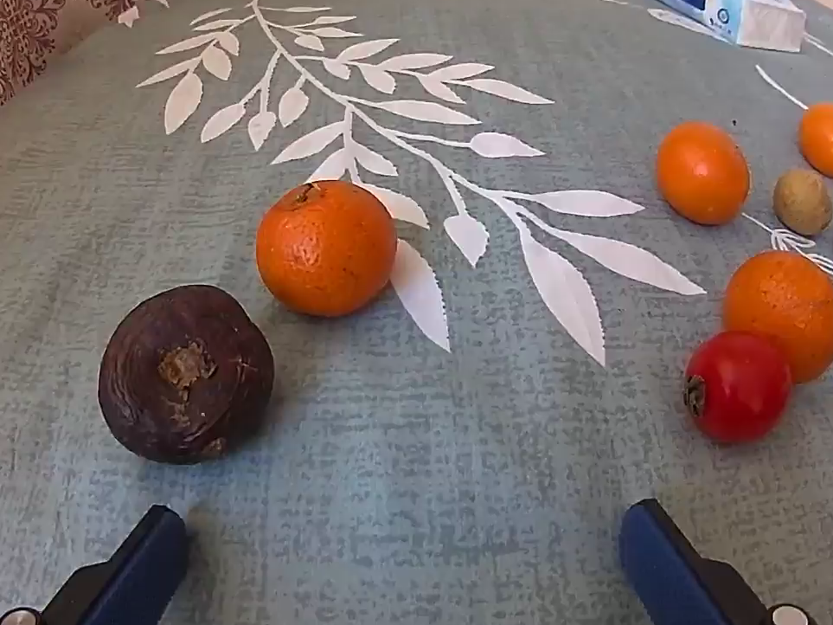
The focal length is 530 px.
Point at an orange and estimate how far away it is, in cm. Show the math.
Location: (323, 245)
Edge pixels: (255, 248), (395, 248)
Size in the image = 395 - 255 = 140 px
Physical size ~ 3.7 cm
Depth = focal length * physical size / size in the image = 530 * 3.7 / 140 = 14.0 cm
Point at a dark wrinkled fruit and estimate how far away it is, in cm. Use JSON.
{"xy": [184, 389], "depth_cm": 10.8}
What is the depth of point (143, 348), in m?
0.107
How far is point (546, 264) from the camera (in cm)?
15.8
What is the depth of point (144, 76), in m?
0.238
